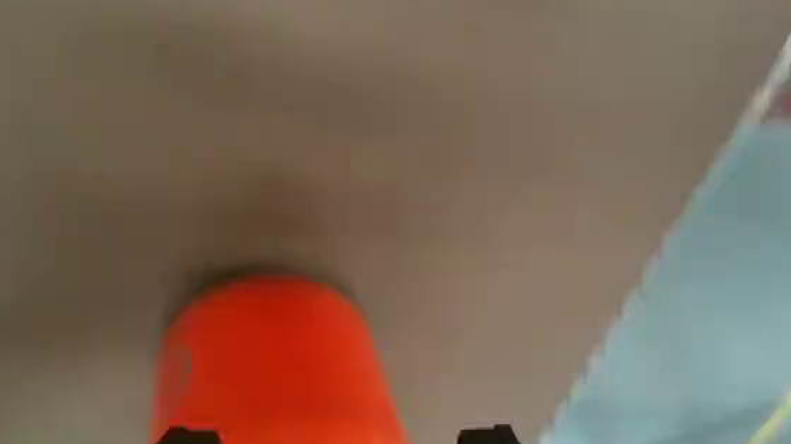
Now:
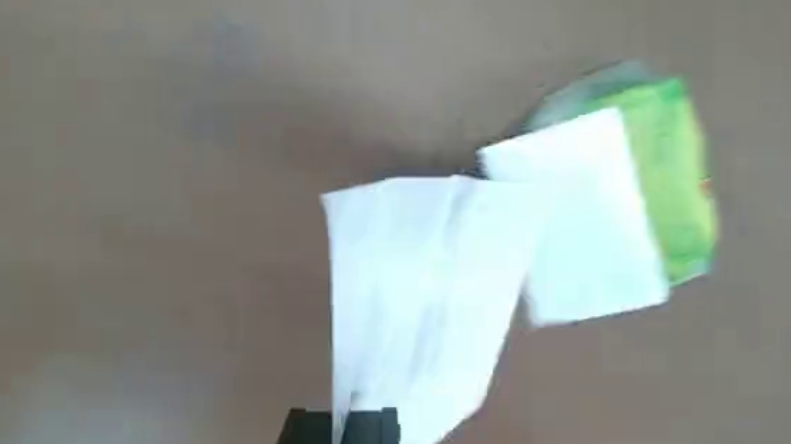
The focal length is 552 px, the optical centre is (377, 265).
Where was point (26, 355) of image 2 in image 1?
out of view
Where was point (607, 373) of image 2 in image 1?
[358, 79]
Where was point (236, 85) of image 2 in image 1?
out of view
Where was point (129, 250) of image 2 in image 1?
out of view
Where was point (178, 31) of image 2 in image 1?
out of view
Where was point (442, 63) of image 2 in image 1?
out of view
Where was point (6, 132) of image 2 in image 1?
out of view
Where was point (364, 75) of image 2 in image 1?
out of view
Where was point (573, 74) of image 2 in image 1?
out of view
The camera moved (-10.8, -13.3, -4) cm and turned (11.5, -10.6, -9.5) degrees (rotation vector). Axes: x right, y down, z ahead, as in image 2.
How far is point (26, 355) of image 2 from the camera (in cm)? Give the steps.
In image 1: out of view, so can't triangulate
Estimated depth ≈ 42.5 cm
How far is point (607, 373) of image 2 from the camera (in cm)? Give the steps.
In image 1: (358, 79)
Lens distortion: small
Without the rotation = (358, 79) rotated by (-11.5, 10.6, 9.5) degrees = (480, 202)
Parallax in y = 202 - 373 = -171 px
Pixels from centre = 202 - 265 = -63 px
Depth = (focal length × move down - pixels from centre × move ahead) / parallax = (552 × (-13.3) - (-63) × (-4)) / (-171) = (-7341.6 - 252) / (-171) = -7593.6 / (-171) = 44.4 cm
